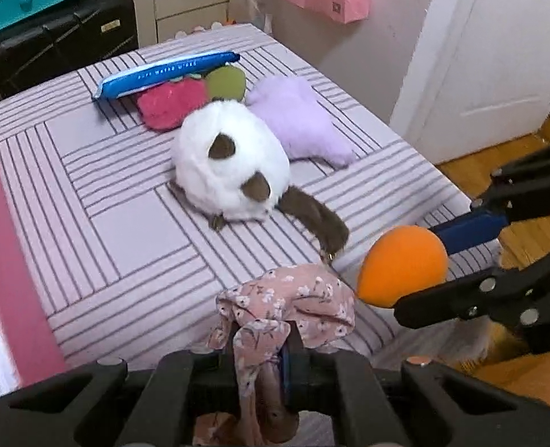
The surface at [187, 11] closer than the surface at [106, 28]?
No.
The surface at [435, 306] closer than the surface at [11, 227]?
Yes.
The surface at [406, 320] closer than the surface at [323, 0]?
Yes.
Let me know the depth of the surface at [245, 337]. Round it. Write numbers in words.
Five inches.
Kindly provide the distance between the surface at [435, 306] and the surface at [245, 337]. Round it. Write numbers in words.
Four inches.
